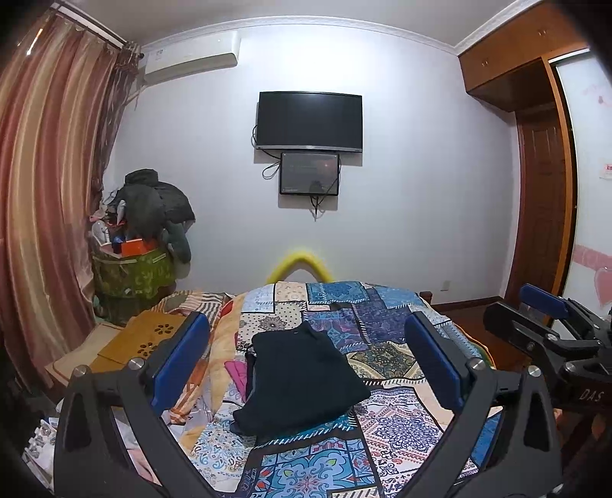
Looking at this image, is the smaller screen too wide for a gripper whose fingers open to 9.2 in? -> Yes
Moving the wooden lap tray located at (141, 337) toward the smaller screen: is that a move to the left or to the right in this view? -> Right
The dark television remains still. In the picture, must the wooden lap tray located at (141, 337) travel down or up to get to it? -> Up
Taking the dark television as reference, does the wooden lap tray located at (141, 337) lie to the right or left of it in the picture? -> Left
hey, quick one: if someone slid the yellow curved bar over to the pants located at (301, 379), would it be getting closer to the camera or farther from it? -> Closer
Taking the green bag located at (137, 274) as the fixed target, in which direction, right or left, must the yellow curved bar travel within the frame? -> Left
